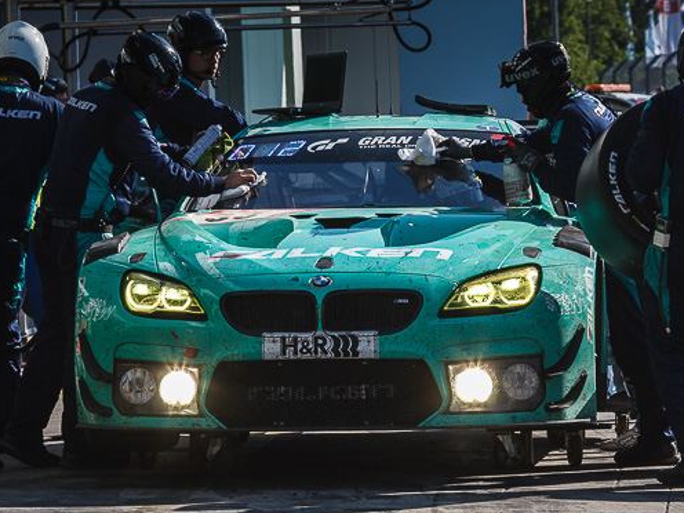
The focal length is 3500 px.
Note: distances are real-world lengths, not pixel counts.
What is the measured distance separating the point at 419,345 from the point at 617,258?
162 centimetres

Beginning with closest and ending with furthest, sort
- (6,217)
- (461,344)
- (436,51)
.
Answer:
(461,344)
(6,217)
(436,51)

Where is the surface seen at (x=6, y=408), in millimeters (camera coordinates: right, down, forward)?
(-1620, 735, 16871)

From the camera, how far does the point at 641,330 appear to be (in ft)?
51.3

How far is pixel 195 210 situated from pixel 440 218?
1582 millimetres

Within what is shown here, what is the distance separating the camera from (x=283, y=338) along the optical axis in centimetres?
1367

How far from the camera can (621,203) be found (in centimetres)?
1474

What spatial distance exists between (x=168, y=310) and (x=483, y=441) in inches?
131

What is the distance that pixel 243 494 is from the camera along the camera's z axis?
45.7ft

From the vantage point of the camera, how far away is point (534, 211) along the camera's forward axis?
1570 centimetres

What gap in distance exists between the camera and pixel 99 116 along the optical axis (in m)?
15.8

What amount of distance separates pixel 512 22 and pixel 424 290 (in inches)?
969

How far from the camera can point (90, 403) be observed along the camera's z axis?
14.4m

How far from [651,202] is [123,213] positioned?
102 inches

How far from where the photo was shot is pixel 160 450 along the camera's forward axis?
1507cm

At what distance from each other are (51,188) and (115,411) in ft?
7.00

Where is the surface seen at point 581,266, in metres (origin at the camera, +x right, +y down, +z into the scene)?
(0.97, 0.04, 14.21)

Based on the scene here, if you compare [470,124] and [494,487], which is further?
[470,124]

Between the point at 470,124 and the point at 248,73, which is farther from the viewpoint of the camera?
the point at 248,73

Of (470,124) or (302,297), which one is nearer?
(302,297)

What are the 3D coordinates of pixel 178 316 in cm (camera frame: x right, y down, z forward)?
(-65, 24, 1394)

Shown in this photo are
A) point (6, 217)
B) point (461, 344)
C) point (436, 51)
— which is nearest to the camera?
point (461, 344)

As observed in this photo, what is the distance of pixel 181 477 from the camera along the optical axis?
49.3 feet
